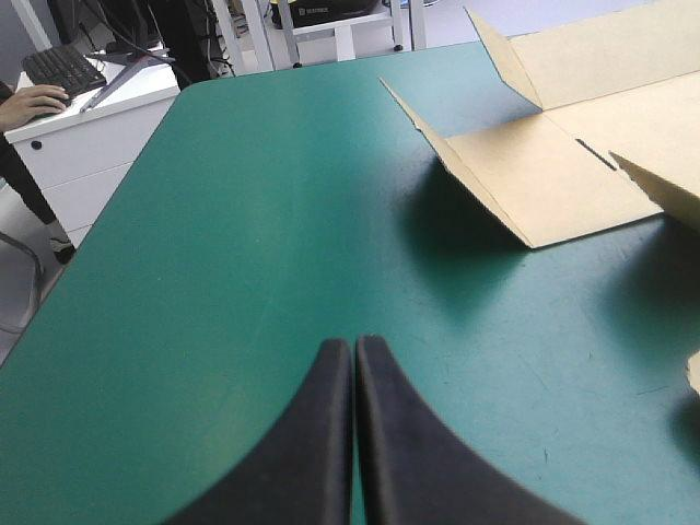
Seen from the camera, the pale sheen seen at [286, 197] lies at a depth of 48.2 cm.
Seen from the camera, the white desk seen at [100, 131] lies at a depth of 109.8 cm.
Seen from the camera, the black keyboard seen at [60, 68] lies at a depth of 115.7 cm.
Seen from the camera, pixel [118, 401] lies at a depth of 33.1 cm.
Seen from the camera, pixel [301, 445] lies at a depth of 7.6 cm.
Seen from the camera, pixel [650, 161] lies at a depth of 44.7 cm.
